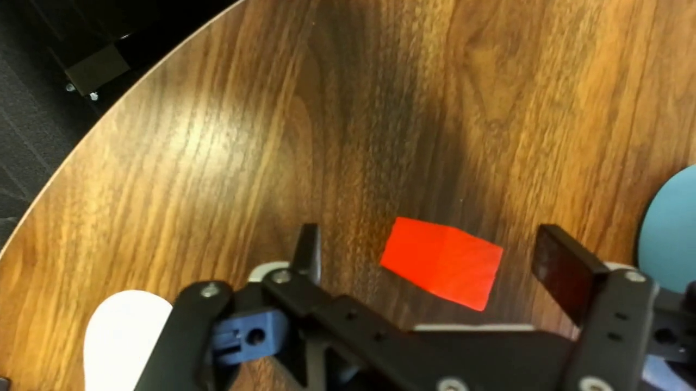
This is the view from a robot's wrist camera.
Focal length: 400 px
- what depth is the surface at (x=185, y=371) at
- 3.2 in.
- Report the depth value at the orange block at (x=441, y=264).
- Roughly 6.6 in from the viewpoint.
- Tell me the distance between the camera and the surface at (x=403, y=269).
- Estimated at 7.7 in.
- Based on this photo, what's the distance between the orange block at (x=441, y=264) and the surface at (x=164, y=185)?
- Roughly 5.3 in.
